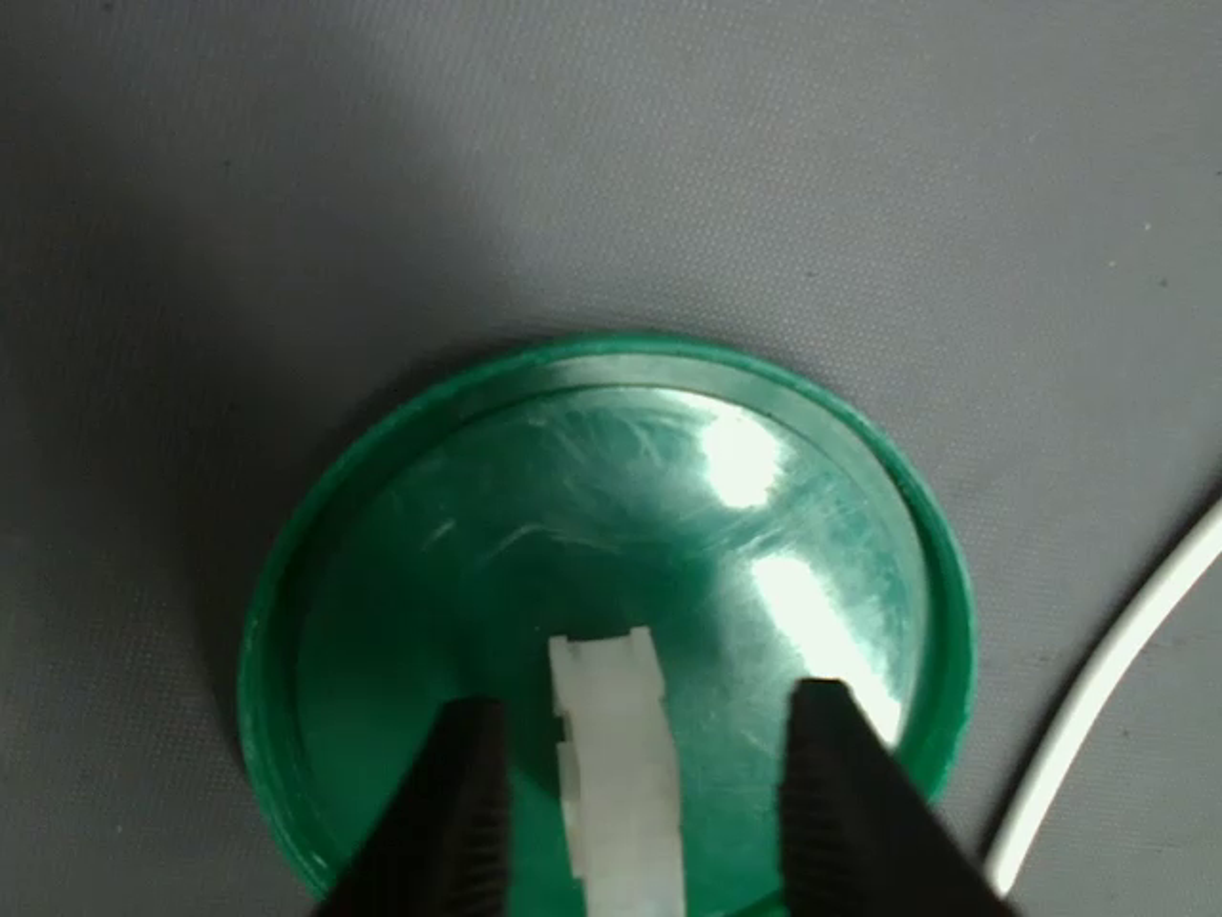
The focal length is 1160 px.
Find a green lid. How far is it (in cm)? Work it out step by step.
Position in the image: (573, 495)
Edge pixels: (247, 625), (972, 625)
Apparent size = 972 - 247 = 725 px
True size ≈ 8.3 cm
Depth = focal length × true size / apparent size = 1160 × 8.3 / 725 = 13.3 cm
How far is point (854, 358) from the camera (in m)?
0.127
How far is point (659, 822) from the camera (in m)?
0.110
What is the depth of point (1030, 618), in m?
0.140
